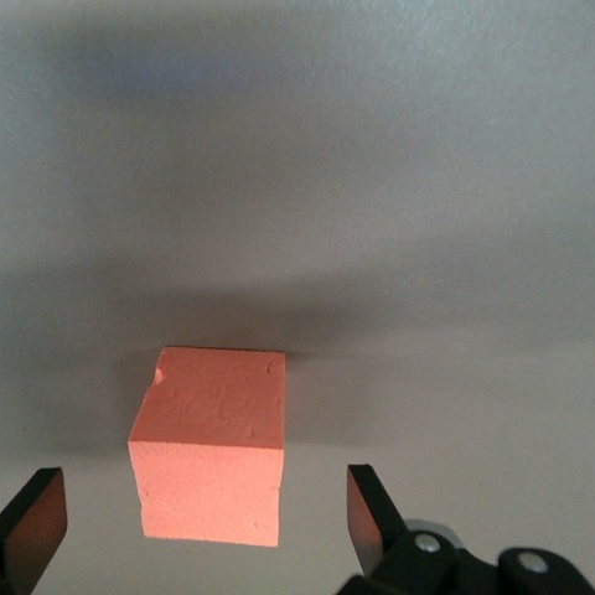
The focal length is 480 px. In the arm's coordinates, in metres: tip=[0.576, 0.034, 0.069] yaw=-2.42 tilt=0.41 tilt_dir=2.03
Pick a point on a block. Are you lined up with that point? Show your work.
Block: pixel (208, 444)
Going straight down, the gripper lands at: (233, 339)
Offset right in the picture ≈ -0.004 m
Offset up in the picture ≈ -0.010 m
Picture right, in the arm's axes = (cos(yaw), sin(yaw)) = (cos(-2.42), sin(-2.42)) = (-0.751, -0.661)
Picture up, in the arm's axes = (-sin(yaw), cos(yaw)) = (0.661, -0.751)
Move = offset right × picture right + offset up × picture up = -0.004 × (-0.751, -0.661) + (-0.010) × (0.661, -0.751) = (-0.004, 0.010) m
New position = tip + move = (0.576, 0.034) + (-0.004, 0.010) = (0.572, 0.044) m
Length of the move = √((-0.004)² + 0.010²) = 0.011 m
Lined up (within 0.02 m)? 0.011 < 0.02, so yes
